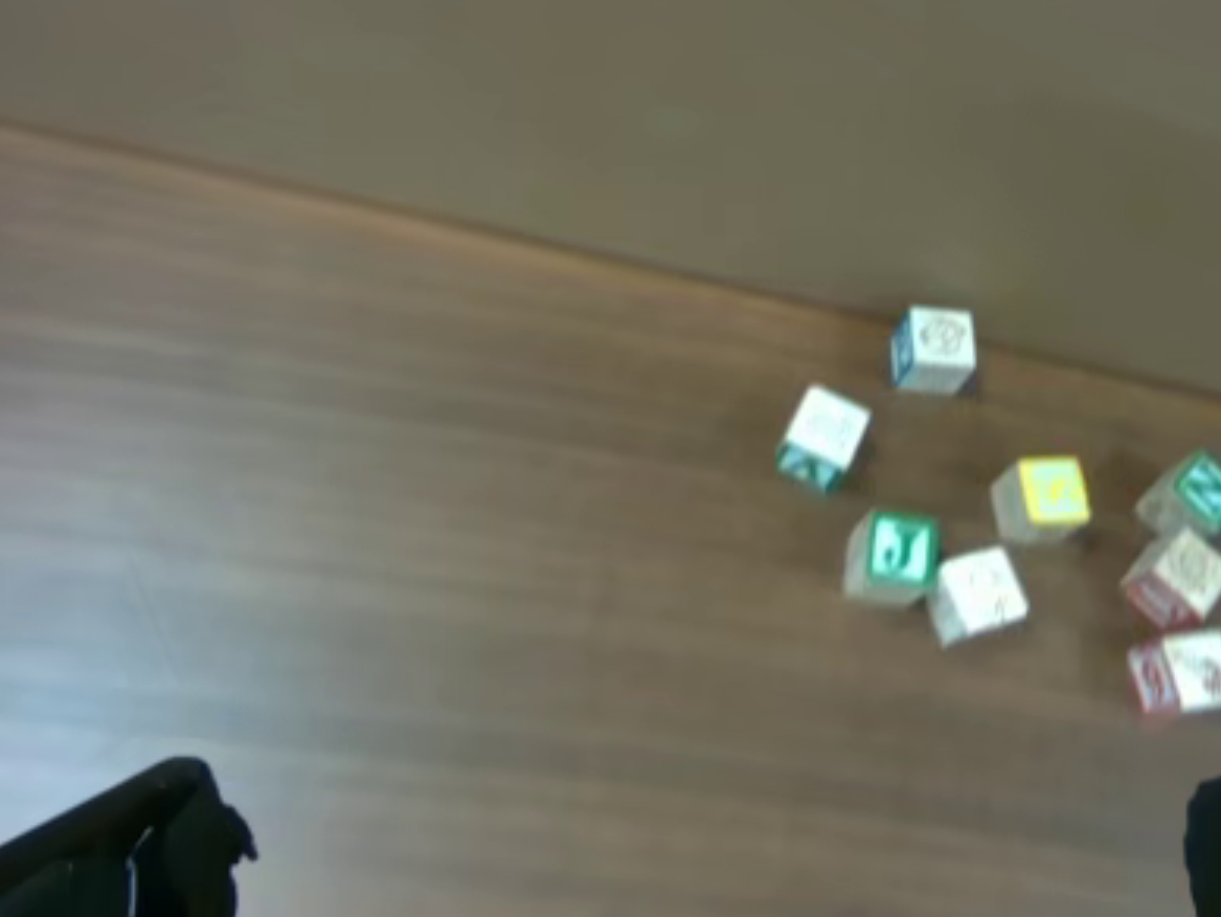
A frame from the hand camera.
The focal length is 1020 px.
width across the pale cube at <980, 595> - 0.037 meters
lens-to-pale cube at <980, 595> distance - 0.427 meters
